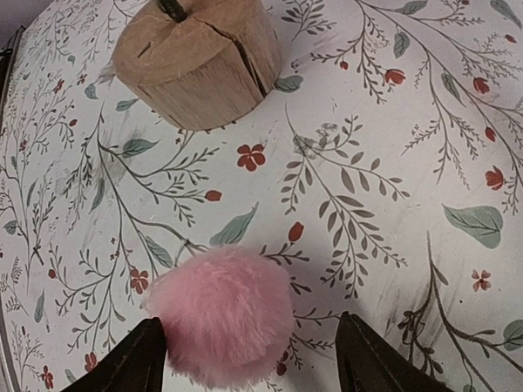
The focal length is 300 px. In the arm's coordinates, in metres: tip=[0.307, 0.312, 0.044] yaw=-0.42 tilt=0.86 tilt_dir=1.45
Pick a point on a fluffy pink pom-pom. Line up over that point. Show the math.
Fluffy pink pom-pom: at (222, 314)
Going straight down, the gripper lands at: (249, 333)
Gap right in the picture ≈ -0.007 m
Gap up in the picture ≈ 0.008 m
Picture right, in the arm's axes = (cos(yaw), sin(yaw)) = (cos(-0.42), sin(-0.42)) = (0.913, -0.408)
Picture up, in the arm's axes = (-sin(yaw), cos(yaw)) = (0.408, 0.913)
Move = gap right × picture right + gap up × picture up = -0.007 × (0.913, -0.408) + 0.008 × (0.408, 0.913) = (-0.003, 0.010) m
Goal = tip + move = (0.307, 0.312) + (-0.003, 0.010) = (0.304, 0.322) m
Distance to move = √((-0.003)² + 0.010²) = 0.010 m
Lined up before moving (within 0.02 m)? 0.010 < 0.02, so yes
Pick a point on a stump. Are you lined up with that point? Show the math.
Stump: at (196, 48)
Going straight down, the gripper lands at: (249, 333)
Gap right in the picture ≈ -0.019 m
Gap up in the picture ≈ 0.123 m
Picture right, in the arm's axes = (cos(yaw), sin(yaw)) = (cos(-0.42), sin(-0.42)) = (0.913, -0.408)
Picture up, in the arm's axes = (-sin(yaw), cos(yaw)) = (0.408, 0.913)
Move = gap right × picture right + gap up × picture up = -0.019 × (0.913, -0.408) + 0.123 × (0.408, 0.913) = (0.033, 0.120) m
Goal = tip + move = (0.307, 0.312) + (0.033, 0.120) = (0.340, 0.432) m
Distance to move = √(0.033² + 0.120²) = 0.124 m
Lined up (within 0.02 m)? 0.124 ≥ 0.02, so no
